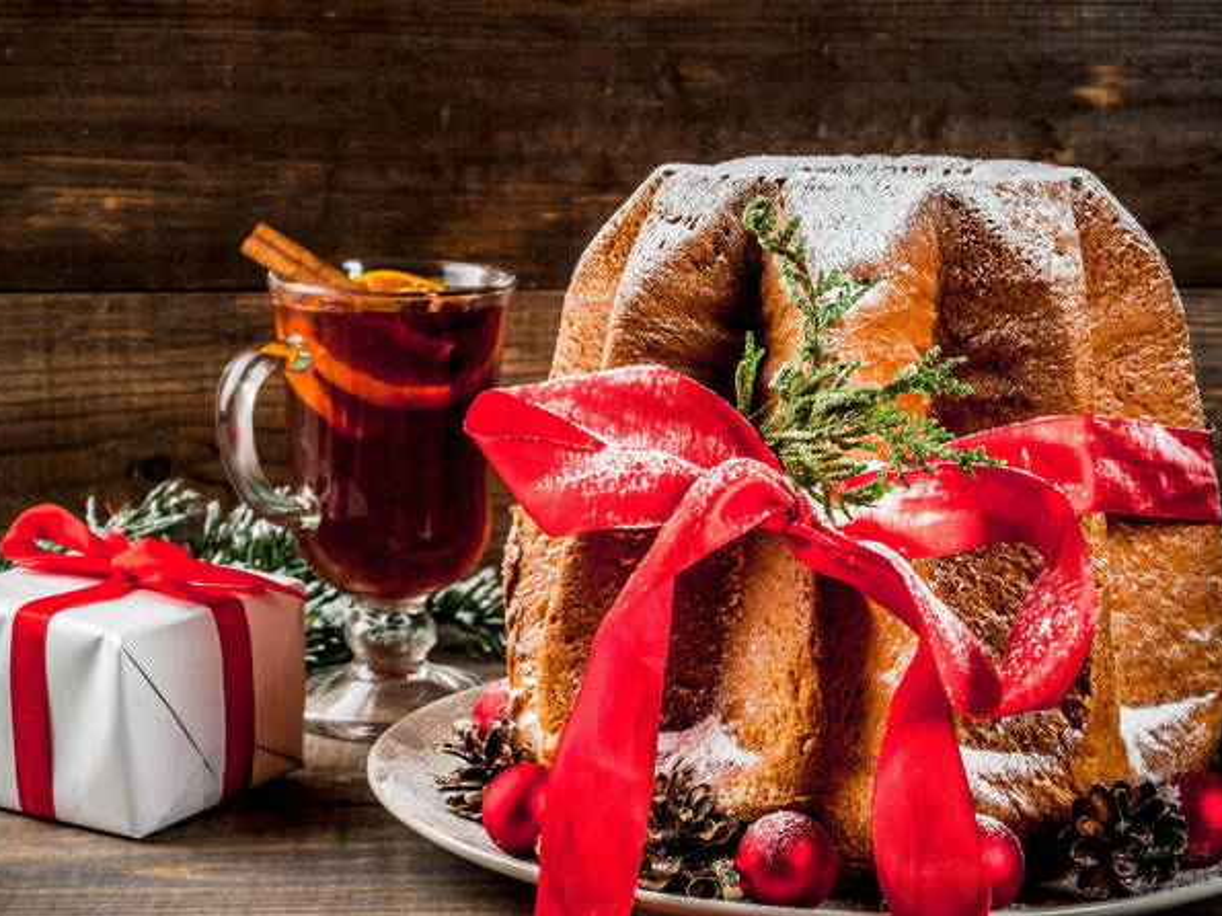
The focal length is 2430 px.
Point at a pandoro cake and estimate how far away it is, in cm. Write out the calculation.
Pixel: (818, 637)
Endpoints: (843, 163), (978, 810)
Size in the image = sqrt((978 - 843)^2 + (810 - 163)^2) = 661 px
Real size ≈ 18.3 cm
Depth = focal length * real size / size in the image = 2430 * 18.3 / 661 = 67.3 cm
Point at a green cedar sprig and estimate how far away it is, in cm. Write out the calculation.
Pixel: (828, 391)
Endpoints: (746, 206), (890, 485)
Size in the image = sqrt((890 - 746)^2 + (485 - 206)^2) = 314 px
Real size ≈ 8.2 cm
Depth = focal length * real size / size in the image = 2430 * 8.2 / 314 = 63.5 cm
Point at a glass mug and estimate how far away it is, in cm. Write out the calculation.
Pixel: (376, 465)
Endpoints: (372, 736), (376, 263)
Size in the image = sqrt((376 - 372)^2 + (736 - 263)^2) = 473 px
Real size ≈ 16.0 cm
Depth = focal length * real size / size in the image = 2430 * 16.0 / 473 = 82.2 cm
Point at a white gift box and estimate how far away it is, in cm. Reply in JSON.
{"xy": [109, 697], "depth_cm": 71.4}
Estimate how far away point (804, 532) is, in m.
0.63
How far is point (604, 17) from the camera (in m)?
0.95
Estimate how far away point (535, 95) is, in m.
0.96
